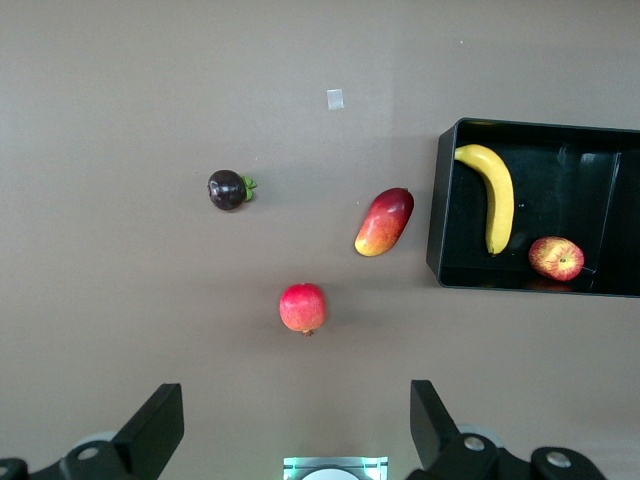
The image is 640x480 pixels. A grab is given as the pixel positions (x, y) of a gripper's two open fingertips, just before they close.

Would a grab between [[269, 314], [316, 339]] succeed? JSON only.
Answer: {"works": false, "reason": "slips"}

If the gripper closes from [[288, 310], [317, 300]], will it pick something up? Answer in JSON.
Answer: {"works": false, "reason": "too_narrow"}

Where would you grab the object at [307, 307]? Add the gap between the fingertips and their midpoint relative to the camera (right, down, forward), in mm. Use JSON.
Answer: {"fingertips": [[275, 303], [330, 308]], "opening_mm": 90, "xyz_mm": [-32, 100, 633]}

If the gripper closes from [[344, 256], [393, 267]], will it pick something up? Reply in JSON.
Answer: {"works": false, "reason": "misses"}

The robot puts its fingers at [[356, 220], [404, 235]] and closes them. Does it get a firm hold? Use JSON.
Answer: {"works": true}

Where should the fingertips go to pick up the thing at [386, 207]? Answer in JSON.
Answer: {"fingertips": [[360, 211], [406, 231]]}

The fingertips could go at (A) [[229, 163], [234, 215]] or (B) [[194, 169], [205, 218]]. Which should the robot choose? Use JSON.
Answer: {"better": "A", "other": "misses"}

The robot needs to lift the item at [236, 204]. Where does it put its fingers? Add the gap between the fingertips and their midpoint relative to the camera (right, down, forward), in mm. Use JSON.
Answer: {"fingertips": [[227, 163], [237, 215]], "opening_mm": 82, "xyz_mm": [-142, -86, 607]}

